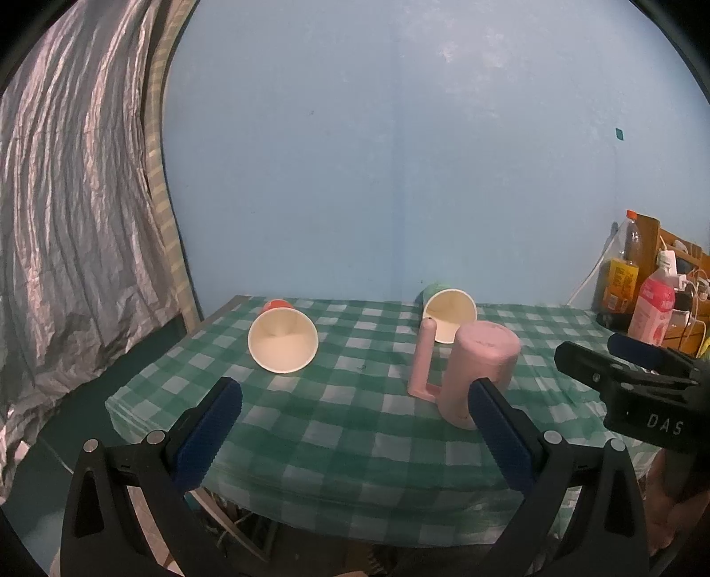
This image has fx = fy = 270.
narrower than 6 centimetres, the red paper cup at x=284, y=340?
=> no
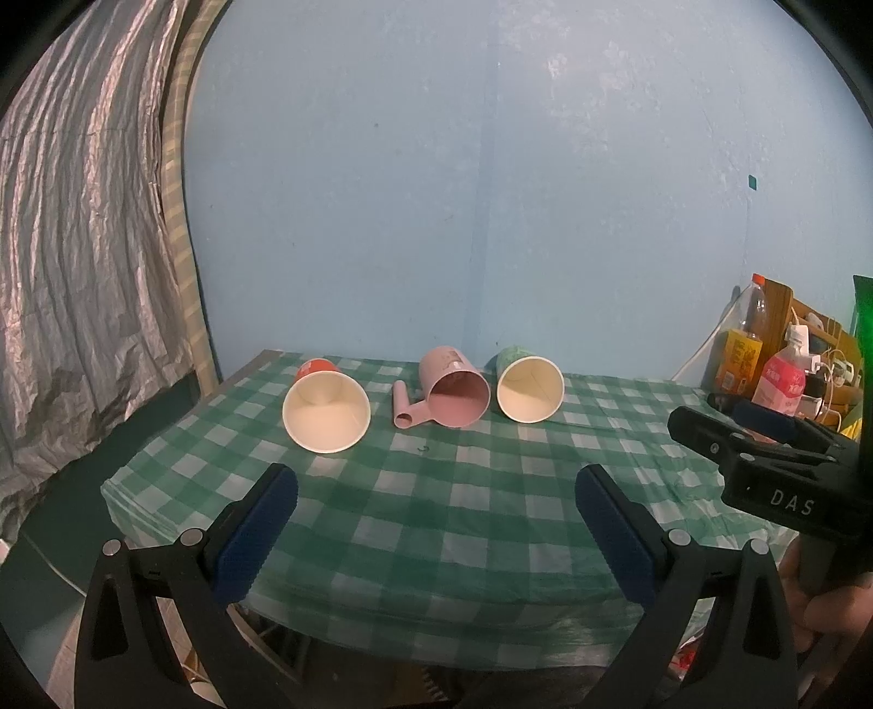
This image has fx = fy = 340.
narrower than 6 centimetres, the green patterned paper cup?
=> no
